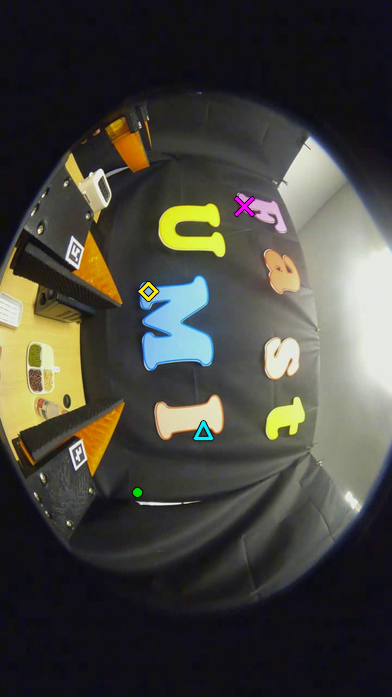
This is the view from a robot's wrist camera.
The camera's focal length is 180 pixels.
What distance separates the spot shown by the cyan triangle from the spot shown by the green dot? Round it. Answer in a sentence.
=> The segment joining the spot shown by the cyan triangle and the spot shown by the green dot has a length of 18 inches.
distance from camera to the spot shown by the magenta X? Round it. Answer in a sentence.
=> The spot shown by the magenta X appears at a camera distance of 24 inches.
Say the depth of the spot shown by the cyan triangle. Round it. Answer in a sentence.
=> From the lens, the spot shown by the cyan triangle is about 25 inches away.
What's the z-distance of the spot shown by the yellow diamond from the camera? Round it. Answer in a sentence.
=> Relative to the camera, the spot shown by the yellow diamond sits at a depth of 25 inches.
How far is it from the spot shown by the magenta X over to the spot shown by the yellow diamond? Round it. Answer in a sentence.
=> The vector from the spot shown by the magenta X to the spot shown by the yellow diamond has a length of 27 inches.
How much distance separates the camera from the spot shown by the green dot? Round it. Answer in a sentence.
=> From the lens, the spot shown by the green dot is about 21 inches away.
